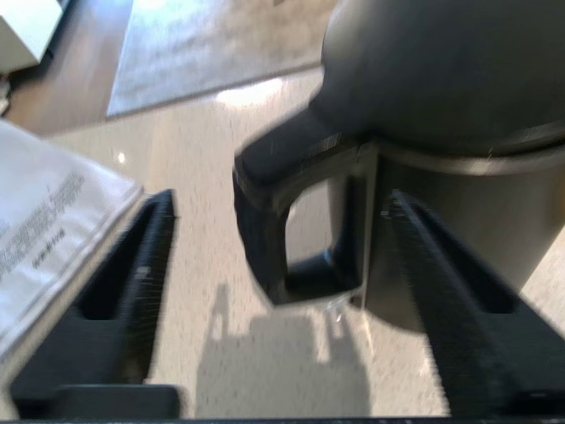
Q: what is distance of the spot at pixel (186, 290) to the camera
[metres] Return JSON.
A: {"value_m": 0.34}
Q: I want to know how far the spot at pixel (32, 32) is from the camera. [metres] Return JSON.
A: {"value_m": 2.25}
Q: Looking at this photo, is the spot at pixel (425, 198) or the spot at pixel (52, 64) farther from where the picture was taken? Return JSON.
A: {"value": "spot at pixel (52, 64)"}
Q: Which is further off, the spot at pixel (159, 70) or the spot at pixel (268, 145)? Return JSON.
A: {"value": "spot at pixel (159, 70)"}
